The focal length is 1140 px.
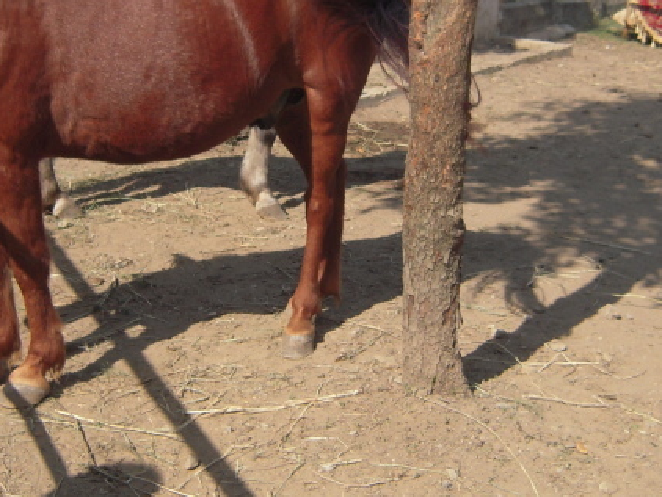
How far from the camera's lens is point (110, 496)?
3.20m

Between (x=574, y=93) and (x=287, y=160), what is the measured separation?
273cm

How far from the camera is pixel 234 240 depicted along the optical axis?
16.9 ft

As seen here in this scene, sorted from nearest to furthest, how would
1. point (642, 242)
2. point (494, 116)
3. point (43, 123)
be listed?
point (43, 123) → point (642, 242) → point (494, 116)

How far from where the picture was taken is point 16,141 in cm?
341

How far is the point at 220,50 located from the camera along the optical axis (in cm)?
368

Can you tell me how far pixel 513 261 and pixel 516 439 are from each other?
156cm

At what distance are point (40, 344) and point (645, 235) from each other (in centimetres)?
301

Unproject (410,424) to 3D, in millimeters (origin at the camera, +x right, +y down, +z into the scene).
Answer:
(246, 542, 3593)

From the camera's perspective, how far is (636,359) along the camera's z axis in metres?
4.13

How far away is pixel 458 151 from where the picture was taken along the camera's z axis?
3576 millimetres

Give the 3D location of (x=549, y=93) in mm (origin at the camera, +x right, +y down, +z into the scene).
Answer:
(1575, -1121, 8144)

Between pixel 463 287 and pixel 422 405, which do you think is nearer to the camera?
pixel 422 405

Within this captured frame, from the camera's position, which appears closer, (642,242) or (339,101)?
(339,101)

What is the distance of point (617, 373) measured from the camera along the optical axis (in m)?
4.03

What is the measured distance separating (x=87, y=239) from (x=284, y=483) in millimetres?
2147

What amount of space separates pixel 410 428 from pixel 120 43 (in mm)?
1500

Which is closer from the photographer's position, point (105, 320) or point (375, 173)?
point (105, 320)

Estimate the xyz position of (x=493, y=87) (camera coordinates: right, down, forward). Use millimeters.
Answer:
(1179, -1176, 8208)

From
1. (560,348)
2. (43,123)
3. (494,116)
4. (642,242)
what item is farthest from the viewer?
(494,116)

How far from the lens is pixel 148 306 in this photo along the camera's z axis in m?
4.44

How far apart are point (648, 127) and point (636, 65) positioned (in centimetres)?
209

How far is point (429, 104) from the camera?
3.52 metres
